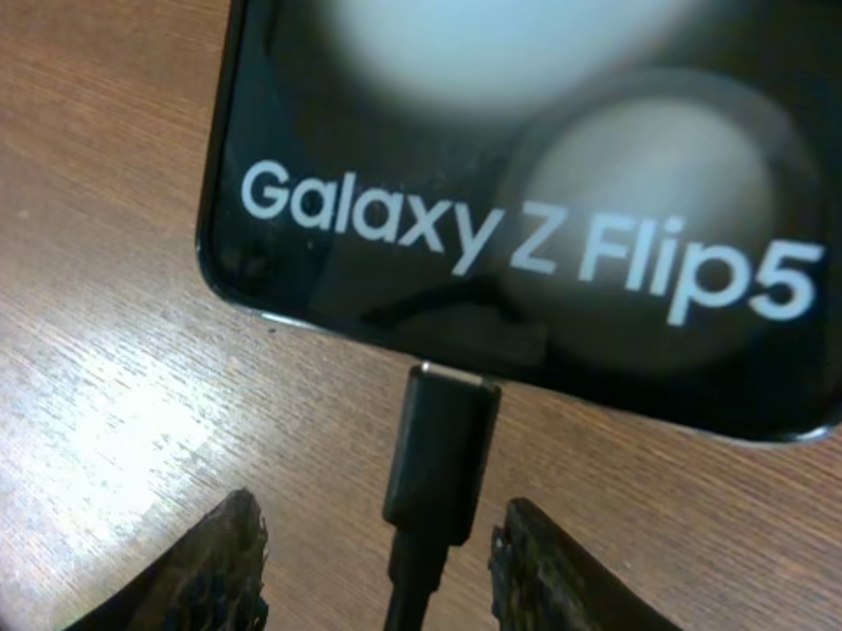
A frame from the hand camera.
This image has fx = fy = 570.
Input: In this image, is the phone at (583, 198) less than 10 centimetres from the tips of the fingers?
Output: yes
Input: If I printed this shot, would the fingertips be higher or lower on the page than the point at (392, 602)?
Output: higher
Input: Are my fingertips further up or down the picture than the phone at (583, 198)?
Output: down
